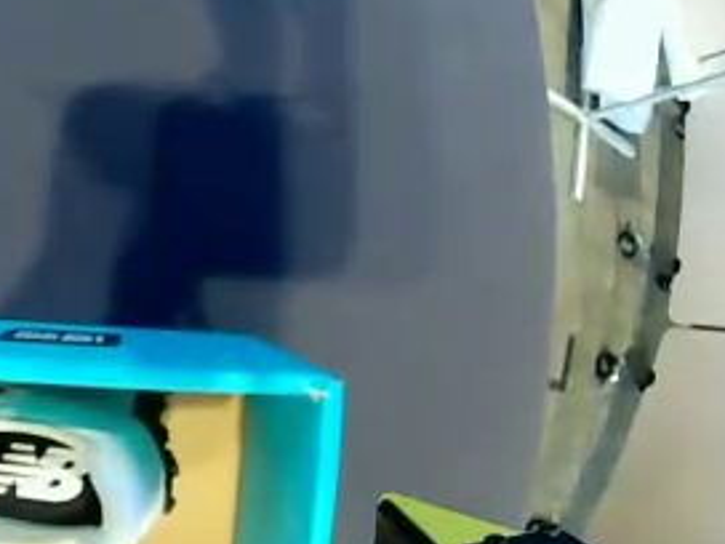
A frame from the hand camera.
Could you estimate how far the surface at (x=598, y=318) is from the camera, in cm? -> 146.8 cm.
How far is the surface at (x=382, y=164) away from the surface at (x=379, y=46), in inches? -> 3.3 in.
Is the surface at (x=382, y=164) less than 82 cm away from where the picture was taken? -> Yep.
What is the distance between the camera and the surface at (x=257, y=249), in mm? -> 335 mm.
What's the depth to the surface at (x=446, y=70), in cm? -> 39.3 cm.
